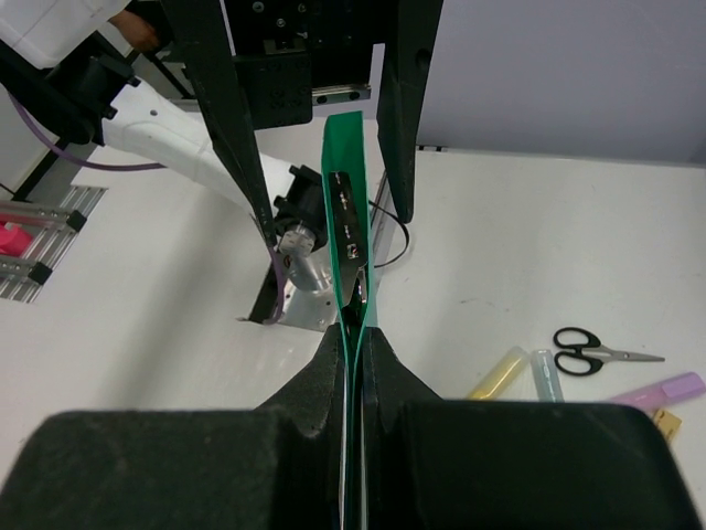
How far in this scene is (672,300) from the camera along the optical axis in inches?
20.11

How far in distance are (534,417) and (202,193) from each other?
78.0cm

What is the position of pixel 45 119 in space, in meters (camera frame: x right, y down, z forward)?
(-0.302, -0.143, 0.414)

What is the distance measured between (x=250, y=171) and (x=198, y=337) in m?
0.458

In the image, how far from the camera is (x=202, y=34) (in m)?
0.167

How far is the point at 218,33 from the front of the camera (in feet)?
0.554

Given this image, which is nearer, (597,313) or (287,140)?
(597,313)

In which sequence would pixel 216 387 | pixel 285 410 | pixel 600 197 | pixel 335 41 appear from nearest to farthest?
pixel 285 410 < pixel 335 41 < pixel 216 387 < pixel 600 197

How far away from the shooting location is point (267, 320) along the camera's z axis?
1.942ft

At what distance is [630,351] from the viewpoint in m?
0.489

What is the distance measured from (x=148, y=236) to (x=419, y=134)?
0.487m

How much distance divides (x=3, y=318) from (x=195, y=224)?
0.336m

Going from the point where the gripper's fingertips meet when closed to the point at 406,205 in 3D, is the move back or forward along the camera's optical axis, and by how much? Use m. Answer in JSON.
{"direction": "forward", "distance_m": 0.086}

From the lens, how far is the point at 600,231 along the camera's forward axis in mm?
575

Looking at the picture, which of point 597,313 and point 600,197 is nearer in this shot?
point 597,313

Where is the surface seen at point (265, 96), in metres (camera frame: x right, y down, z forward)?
(-0.046, -0.084, 0.212)

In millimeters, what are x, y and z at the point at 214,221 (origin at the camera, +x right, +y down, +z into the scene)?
(-235, -76, 708)

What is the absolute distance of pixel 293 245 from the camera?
1.668 ft

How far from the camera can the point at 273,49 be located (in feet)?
0.650

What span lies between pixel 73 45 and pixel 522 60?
1.681 ft

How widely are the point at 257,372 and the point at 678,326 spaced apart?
0.508 metres

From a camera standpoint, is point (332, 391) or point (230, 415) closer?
point (230, 415)

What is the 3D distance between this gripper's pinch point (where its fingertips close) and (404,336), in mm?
412

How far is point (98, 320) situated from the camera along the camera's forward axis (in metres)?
0.649

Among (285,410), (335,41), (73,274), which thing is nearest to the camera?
(285,410)

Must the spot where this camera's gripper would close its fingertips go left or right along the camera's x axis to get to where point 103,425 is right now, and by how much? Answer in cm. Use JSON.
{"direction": "left", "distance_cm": 1.8}

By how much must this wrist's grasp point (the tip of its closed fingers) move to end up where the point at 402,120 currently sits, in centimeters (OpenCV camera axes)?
(2.3, -9.5, 6.3)
